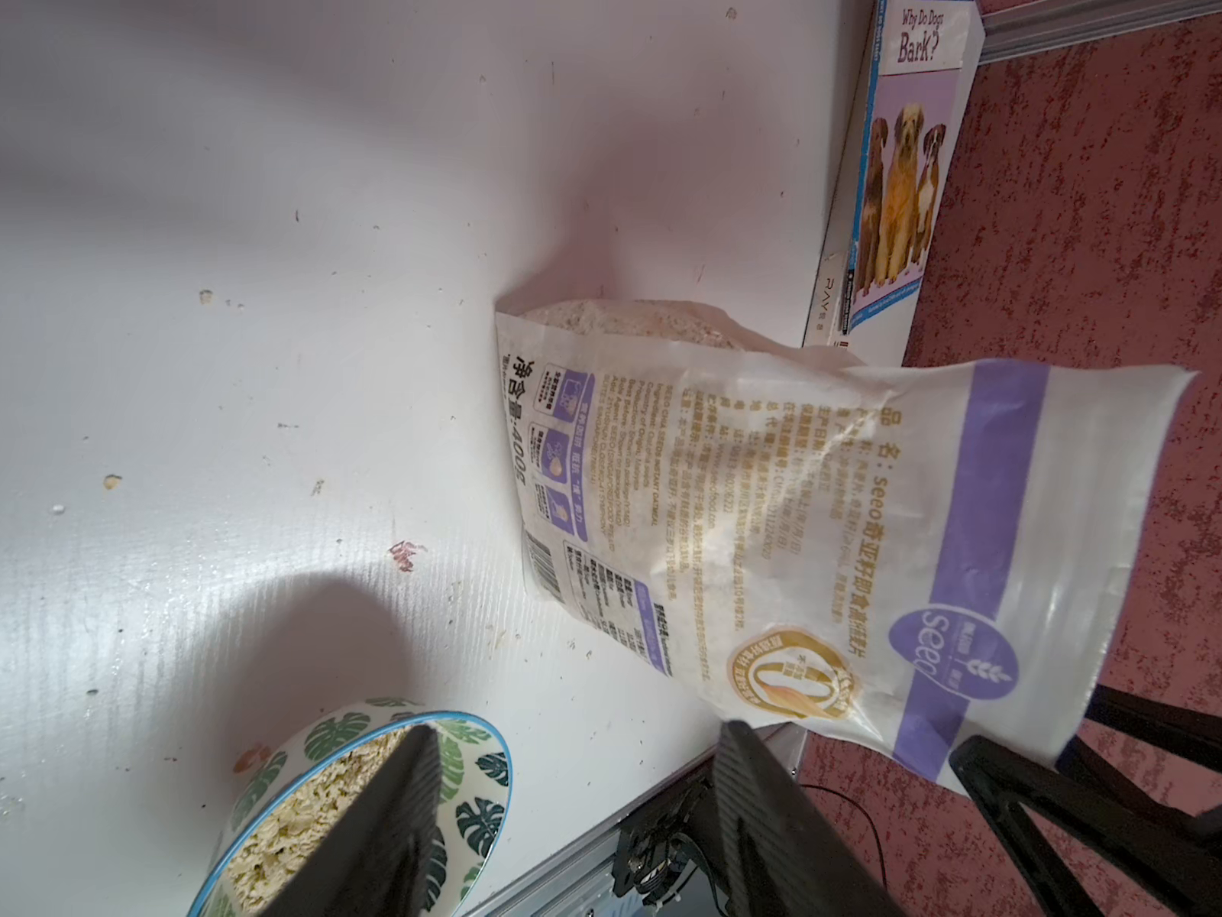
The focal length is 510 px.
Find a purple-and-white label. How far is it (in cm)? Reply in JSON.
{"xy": [953, 644], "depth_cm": 14.3}
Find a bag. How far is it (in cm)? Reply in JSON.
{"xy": [856, 542], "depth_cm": 14.7}
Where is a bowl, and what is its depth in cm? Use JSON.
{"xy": [474, 797], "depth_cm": 23.7}
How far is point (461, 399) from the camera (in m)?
0.23
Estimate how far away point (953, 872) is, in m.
0.61
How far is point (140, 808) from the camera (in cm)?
18.3
